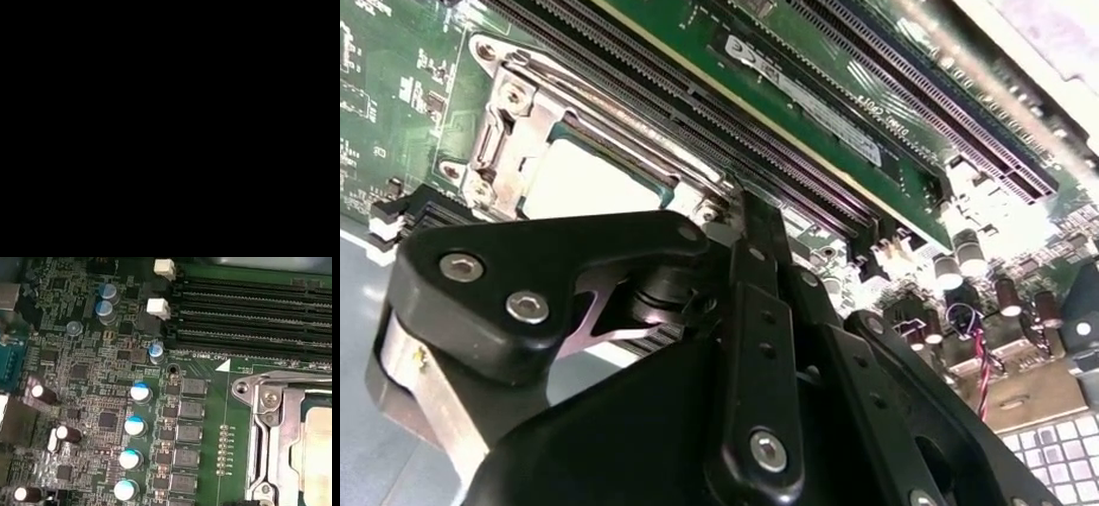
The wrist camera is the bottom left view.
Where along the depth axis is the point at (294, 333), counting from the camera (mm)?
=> 181mm.
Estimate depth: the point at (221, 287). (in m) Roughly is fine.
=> 0.19m.
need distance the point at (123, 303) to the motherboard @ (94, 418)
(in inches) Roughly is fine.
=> 2in.
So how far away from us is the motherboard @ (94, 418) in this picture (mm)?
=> 184mm.
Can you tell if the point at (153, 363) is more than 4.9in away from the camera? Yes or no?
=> Yes.
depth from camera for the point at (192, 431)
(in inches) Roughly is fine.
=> 7in.
